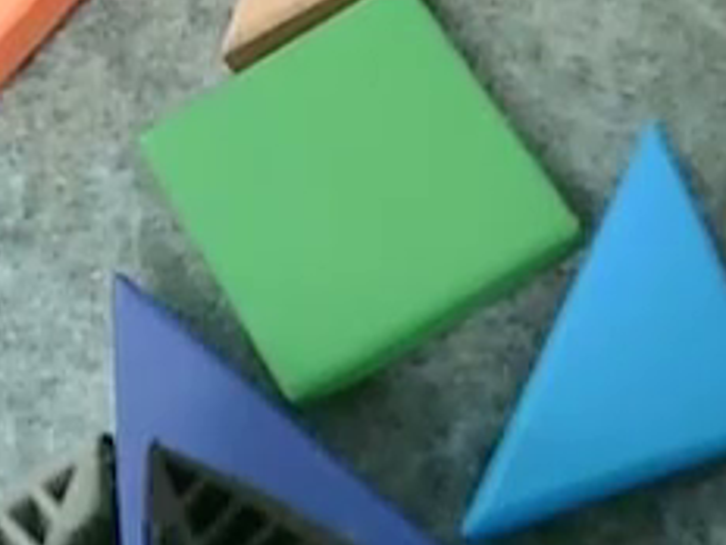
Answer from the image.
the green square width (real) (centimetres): 3
